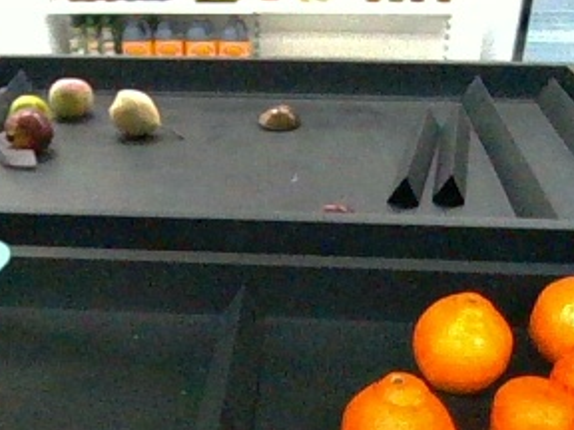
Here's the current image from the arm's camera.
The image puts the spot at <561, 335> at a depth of 0.788 metres.
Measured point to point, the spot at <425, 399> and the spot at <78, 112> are 1.005 metres apart.
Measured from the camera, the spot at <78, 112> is 1.466 metres away.
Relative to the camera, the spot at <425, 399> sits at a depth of 0.666 metres.
